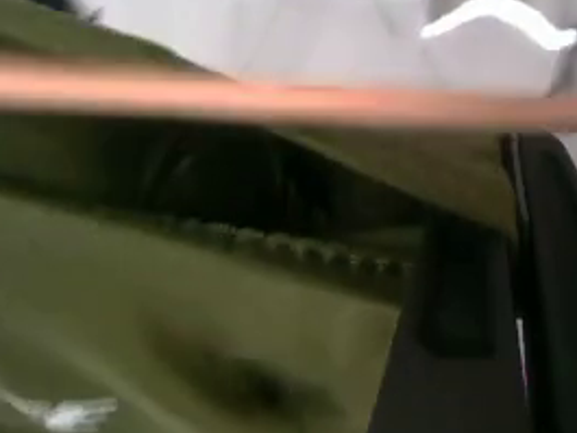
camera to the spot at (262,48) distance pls It's about 1.38 m away.
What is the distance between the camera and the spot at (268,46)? Somewhere near 1.38 m.
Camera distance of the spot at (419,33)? Looks like 1.33 m.
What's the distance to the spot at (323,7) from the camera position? 1.40 m.
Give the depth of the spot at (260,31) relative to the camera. 1.40 m, roughly.
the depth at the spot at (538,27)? It's roughly 1.28 m from the lens.
